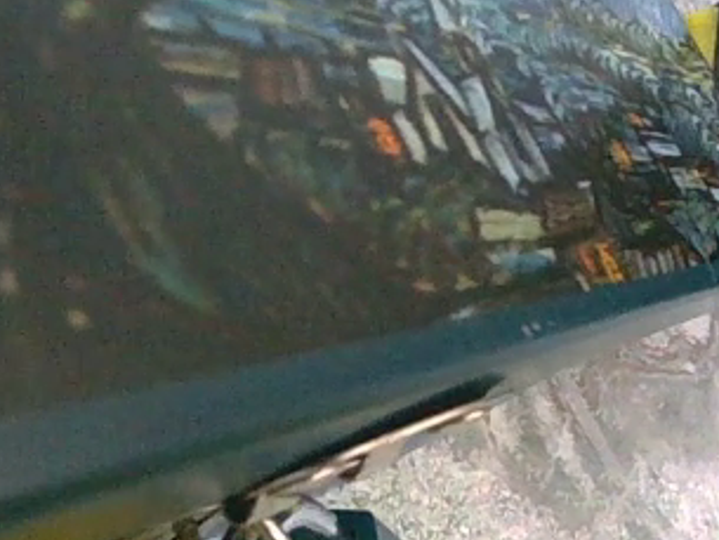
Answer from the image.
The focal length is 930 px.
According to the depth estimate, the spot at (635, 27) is 10.4 cm from the camera.
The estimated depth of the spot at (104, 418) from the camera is 4.2 cm.
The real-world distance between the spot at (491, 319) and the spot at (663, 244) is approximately 3.2 cm.
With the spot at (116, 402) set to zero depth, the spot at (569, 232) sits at 3.1 cm.
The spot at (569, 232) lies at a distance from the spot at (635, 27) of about 4.3 cm.
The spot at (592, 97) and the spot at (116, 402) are 6.1 cm apart.
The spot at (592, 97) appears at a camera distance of 8.8 cm.
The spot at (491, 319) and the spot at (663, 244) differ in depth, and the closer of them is the spot at (491, 319).
